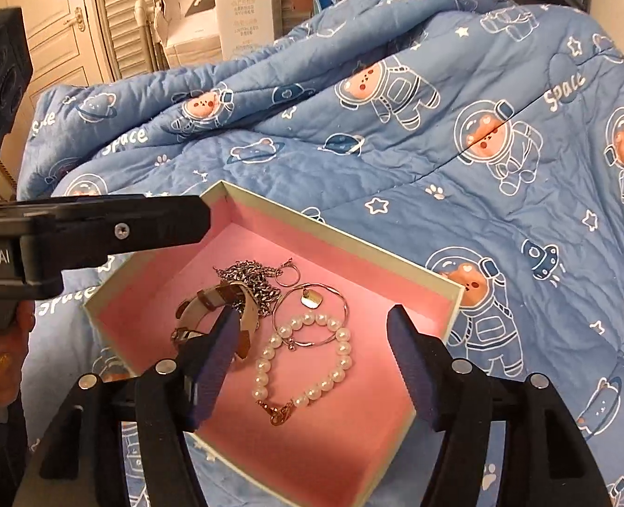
| estimated depth of the spot at pixel (459, 21) (cm) | 22.7 |
| the spot at pixel (471, 368) vs the spot at pixel (209, 143) farther | spot at pixel (209, 143) |
| which nearer the spot at pixel (203, 28) vs the spot at pixel (398, 179) | spot at pixel (398, 179) |
| camera proximity the spot at pixel (72, 207) vs the spot at pixel (116, 98) | spot at pixel (72, 207) |
| the spot at pixel (398, 179) → the spot at pixel (459, 21) length (cm) | 22.5 |
| Euclidean the spot at pixel (209, 143)–the spot at pixel (116, 98) (cm) | 15.1 |
| line length the spot at pixel (72, 207) to the spot at pixel (203, 28) (cm) | 129.9 |
